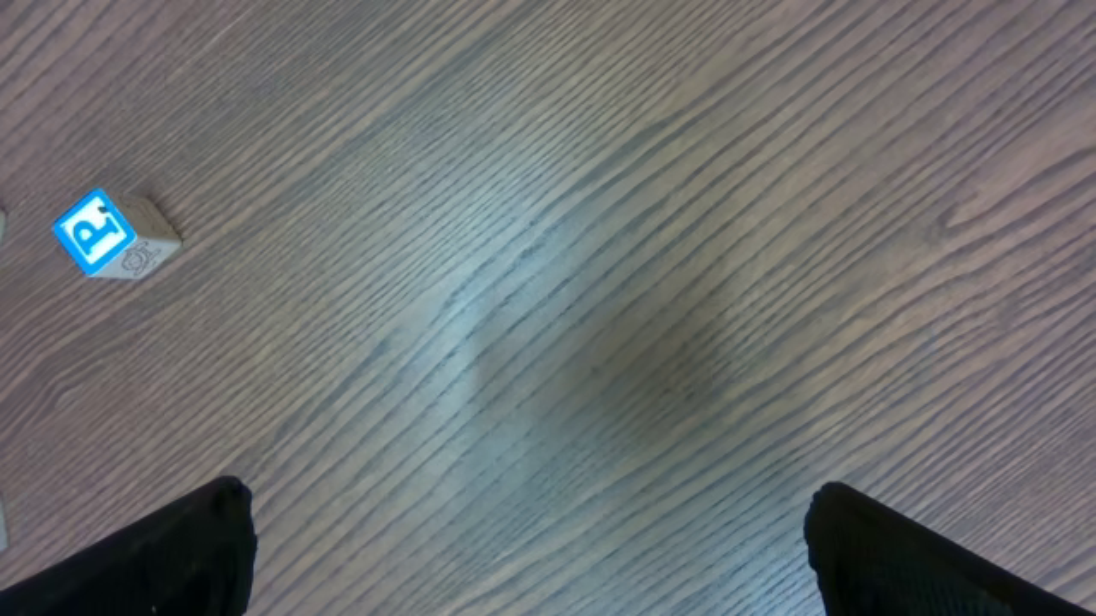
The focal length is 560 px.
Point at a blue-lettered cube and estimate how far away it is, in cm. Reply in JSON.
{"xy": [115, 236], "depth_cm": 24.8}
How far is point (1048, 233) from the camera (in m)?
0.254
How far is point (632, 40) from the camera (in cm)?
26.3
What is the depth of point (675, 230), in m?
0.264
